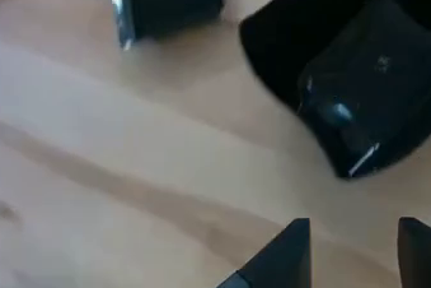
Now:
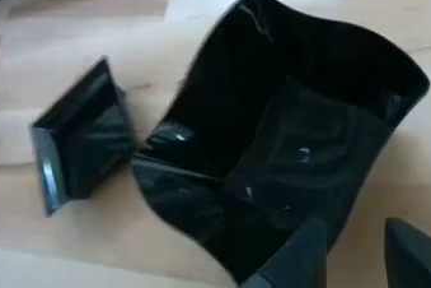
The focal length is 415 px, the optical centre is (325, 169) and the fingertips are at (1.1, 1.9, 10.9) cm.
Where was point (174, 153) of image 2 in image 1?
[270, 29]
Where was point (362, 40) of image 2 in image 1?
out of view
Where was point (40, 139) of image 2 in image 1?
out of view
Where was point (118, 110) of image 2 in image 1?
out of view
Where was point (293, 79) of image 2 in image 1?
out of view
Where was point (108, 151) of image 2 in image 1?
out of view
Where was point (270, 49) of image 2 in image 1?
out of view
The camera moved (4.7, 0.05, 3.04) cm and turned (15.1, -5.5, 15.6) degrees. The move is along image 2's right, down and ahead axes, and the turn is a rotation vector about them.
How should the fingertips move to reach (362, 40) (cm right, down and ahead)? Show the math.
Match in image 1: out of view, so can't triangulate
Depth by eye ≈ 13.7 cm
Right of the camera = (x - centre x) · depth / focal length = (362 - 325) · 13.7 / 415 = 1.2 cm
Down from the camera = (y - centre y) · depth / focal length = (40 - 169) · 13.7 / 415 = -4.3 cm
From the fingertips = (right, down, depth) - fingertips = (1.2, -4.3, 13.7) - (1.1, 1.9, 10.9) = (0.1, -6.2, 2.8) cm
Is that point where the fingertips would close? no
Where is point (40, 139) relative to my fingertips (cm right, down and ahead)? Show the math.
Match in image 1: out of view, so can't triangulate
Depth by eye ≈ 22.0 cm
Right of the camera ≈ -15.3 cm
Down from the camera ≈ -1.6 cm
From the fingertips = (right, down, depth) - fingertips = (-15.3, -1.6, 22.0) - (1.1, 1.9, 10.9) = (-16.4, -3.5, 11.1) cm
Is that point where the fingertips would close? no
